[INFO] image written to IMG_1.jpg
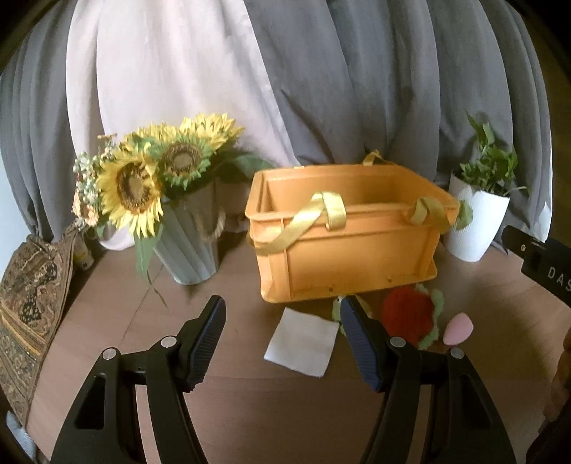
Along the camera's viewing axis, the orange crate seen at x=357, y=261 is 11.0 inches out.
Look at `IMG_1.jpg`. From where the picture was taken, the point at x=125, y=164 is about 6.8 inches away.
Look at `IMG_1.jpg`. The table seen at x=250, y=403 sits 7.4 inches from the camera.
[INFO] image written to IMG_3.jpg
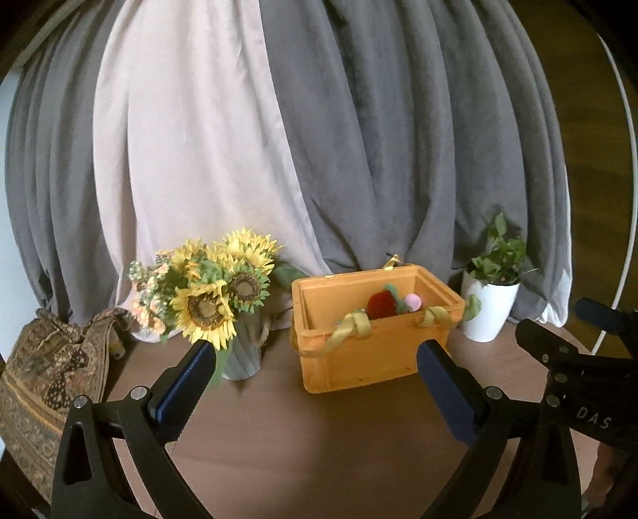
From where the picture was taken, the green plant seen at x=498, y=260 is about 15.8 inches away.
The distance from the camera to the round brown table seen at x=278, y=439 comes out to 12.1 inches.
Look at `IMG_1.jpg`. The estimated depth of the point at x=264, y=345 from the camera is 9.9 inches.
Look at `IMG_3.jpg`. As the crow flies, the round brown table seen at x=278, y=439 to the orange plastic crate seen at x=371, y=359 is 7.8 inches.
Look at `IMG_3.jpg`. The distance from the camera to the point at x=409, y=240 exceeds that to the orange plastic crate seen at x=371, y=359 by 5.7 inches.
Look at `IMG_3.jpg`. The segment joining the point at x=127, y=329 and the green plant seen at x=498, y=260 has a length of 35.3 inches.
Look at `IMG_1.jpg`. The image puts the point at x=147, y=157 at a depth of 6.8 inches.
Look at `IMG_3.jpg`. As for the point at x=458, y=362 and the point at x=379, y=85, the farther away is the point at x=458, y=362.
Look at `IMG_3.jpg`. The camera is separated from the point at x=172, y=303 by 10.7 inches.
